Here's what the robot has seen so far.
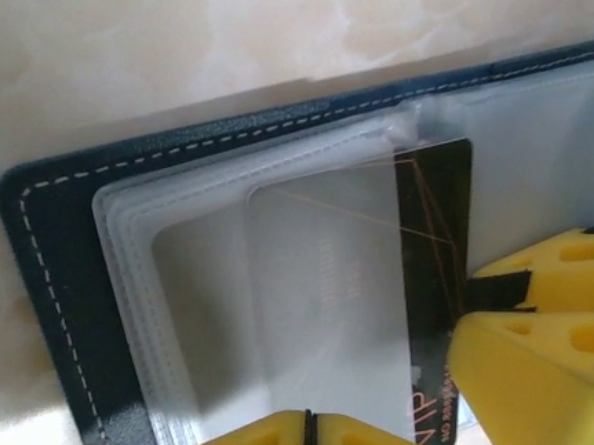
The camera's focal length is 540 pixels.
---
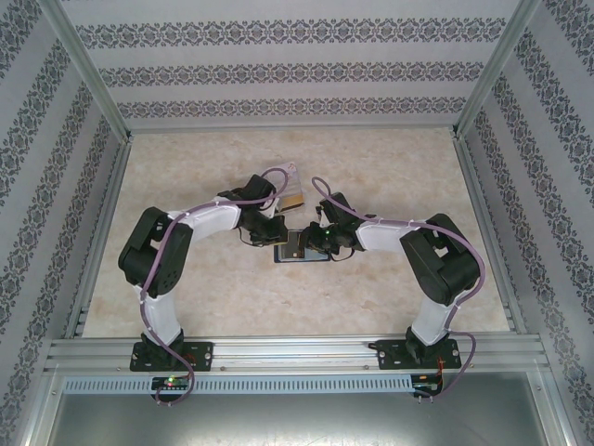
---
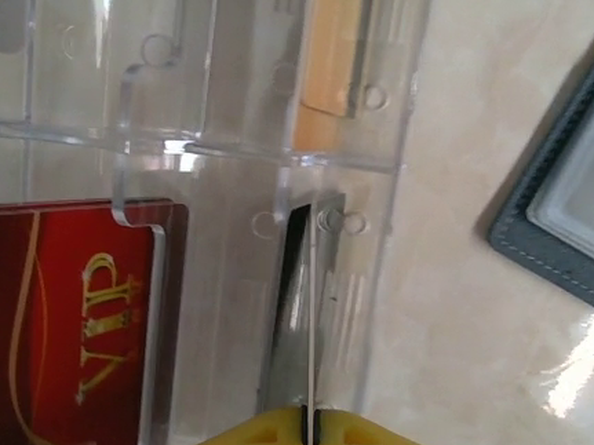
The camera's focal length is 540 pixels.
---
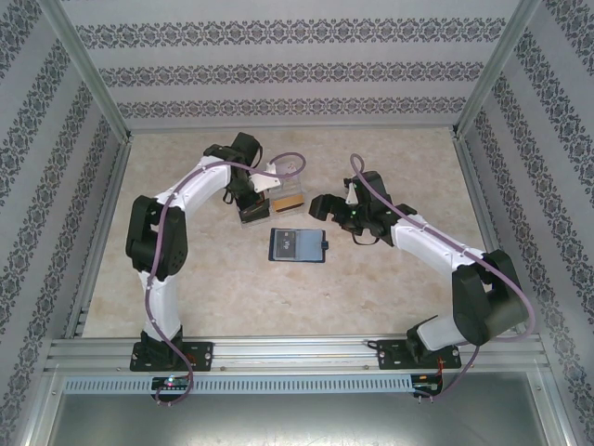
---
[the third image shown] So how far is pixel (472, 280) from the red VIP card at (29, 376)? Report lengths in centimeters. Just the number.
12.2
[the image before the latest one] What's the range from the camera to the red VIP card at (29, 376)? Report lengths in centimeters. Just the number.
9.1
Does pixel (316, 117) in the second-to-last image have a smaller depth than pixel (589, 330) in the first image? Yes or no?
no
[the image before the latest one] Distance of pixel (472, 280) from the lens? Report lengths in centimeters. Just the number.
16.2
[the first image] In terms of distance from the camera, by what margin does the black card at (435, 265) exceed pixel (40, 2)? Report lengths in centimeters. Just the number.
4.4
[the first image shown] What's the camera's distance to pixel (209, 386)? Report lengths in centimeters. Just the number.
10.5
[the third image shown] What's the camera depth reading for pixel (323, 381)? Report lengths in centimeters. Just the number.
17.0
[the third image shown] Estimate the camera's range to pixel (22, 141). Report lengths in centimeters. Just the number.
16.6
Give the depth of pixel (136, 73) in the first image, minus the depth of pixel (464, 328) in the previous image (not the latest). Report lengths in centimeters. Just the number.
-7.7
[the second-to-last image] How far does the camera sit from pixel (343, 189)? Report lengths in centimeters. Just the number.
16.0
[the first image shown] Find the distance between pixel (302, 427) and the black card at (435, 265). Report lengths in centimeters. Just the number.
5.5
